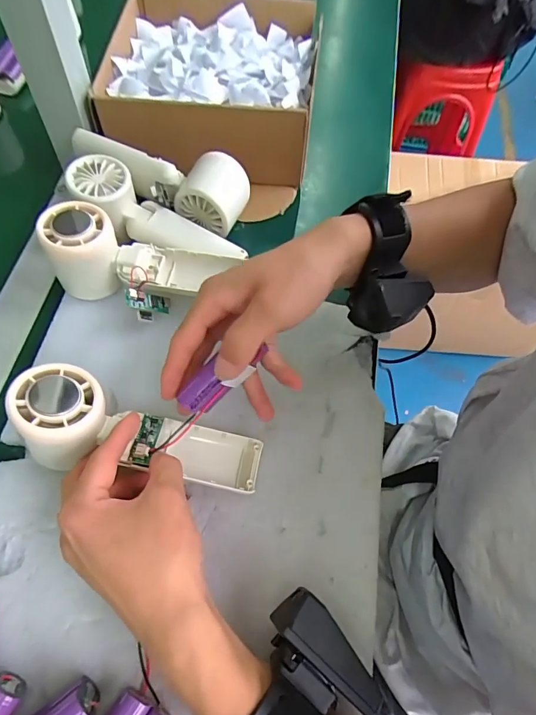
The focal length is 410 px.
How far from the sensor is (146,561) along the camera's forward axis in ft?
0.615

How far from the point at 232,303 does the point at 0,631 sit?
0.814 ft

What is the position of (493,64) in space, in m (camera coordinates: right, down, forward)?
(0.589, -0.735, 1.271)

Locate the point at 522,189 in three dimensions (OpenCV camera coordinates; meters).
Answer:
(0.190, -0.118, 0.343)

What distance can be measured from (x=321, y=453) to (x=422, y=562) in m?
0.147

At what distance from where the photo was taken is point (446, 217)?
0.339 m

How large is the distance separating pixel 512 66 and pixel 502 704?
5.046 ft

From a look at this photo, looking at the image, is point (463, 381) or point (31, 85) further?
point (463, 381)

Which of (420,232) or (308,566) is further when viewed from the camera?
(420,232)

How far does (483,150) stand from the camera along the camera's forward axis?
216.3 centimetres

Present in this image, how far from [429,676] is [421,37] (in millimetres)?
1299

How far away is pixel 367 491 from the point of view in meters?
0.281

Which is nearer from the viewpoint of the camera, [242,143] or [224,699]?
[224,699]

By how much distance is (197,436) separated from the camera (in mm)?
294

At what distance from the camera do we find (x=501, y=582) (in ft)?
0.722

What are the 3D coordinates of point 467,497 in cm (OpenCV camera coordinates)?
(14.8, 10.7, 29.2)

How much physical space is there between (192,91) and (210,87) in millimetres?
20

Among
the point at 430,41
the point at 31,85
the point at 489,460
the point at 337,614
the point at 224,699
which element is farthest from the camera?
the point at 430,41

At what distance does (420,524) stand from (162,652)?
0.906 ft

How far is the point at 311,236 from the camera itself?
280 millimetres

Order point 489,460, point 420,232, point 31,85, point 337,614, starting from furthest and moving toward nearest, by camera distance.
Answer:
point 31,85
point 420,232
point 489,460
point 337,614

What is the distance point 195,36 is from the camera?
1.688ft

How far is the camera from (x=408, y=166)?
4.017ft
